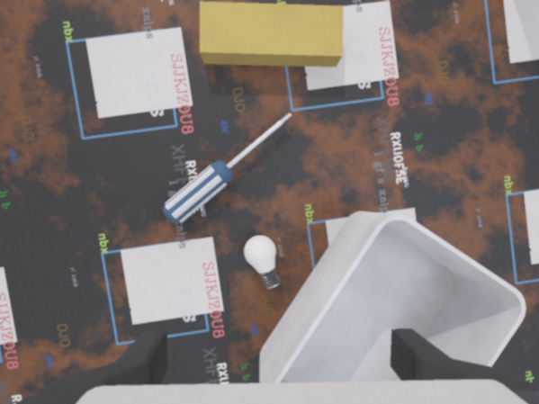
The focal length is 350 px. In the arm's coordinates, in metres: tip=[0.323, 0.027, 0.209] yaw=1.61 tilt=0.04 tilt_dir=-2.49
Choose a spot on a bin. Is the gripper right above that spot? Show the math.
Bin: at (386, 301)
Spot straight below the gripper: (270, 266)
Error right in the picture ≈ 0.101 m
Error up in the picture ≈ -0.032 m
Picture right, in the arm's axes = (cos(yaw), sin(yaw)) = (cos(1.61), sin(1.61)) = (-0.039, 0.999)
Picture up, in the arm's axes = (-sin(yaw), cos(yaw)) = (-0.999, -0.039)
Move = error right * picture right + error up * picture up = 0.101 * (-0.039, 0.999) + (-0.032) * (-0.999, -0.039) = (0.028, 0.102) m
Goal = tip + move = (0.323, 0.027) + (0.028, 0.102) = (0.351, 0.129) m
Distance to move = sqrt(0.028^2 + 0.102^2) = 0.106 m
Lined up (within 0.02 m)? 0.106 >= 0.02, so no
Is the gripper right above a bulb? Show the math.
Bulb: at (263, 259)
Spot straight below the gripper: (270, 266)
Error right in the picture ≈ -0.006 m
Error up in the picture ≈ 0.007 m
Picture right, in the arm's axes = (cos(yaw), sin(yaw)) = (cos(1.61), sin(1.61)) = (-0.039, 0.999)
Picture up, in the arm's axes = (-sin(yaw), cos(yaw)) = (-0.999, -0.039)
Move = error right * picture right + error up * picture up = -0.006 * (-0.039, 0.999) + 0.007 * (-0.999, -0.039) = (-0.007, -0.006) m
Goal = tip + move = (0.323, 0.027) + (-0.007, -0.006) = (0.316, 0.021) m
Distance to move = sqrt((-0.007)^2 + (-0.006)^2) = 0.009 m
Lined up (within 0.02 m)? 0.009 < 0.02, so yes
